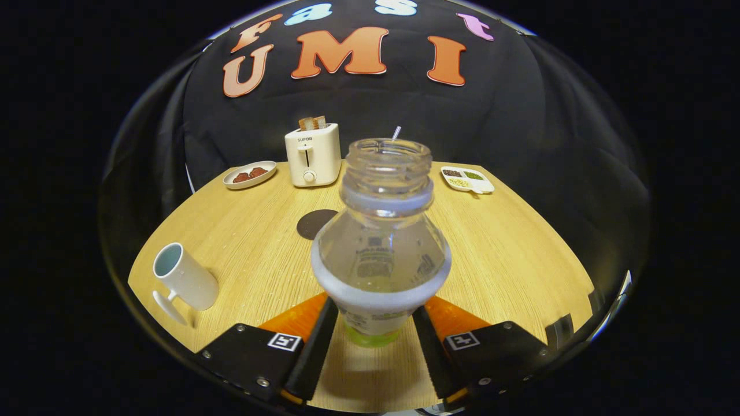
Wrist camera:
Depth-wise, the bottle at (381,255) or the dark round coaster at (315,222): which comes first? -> The bottle
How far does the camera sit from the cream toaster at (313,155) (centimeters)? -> Roughly 39.9 centimeters
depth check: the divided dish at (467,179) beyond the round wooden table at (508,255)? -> Yep
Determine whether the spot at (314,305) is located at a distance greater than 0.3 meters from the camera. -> Nope
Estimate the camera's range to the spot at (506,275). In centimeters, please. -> Roughly 23.6 centimeters
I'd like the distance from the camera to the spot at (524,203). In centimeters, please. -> Roughly 43.6 centimeters
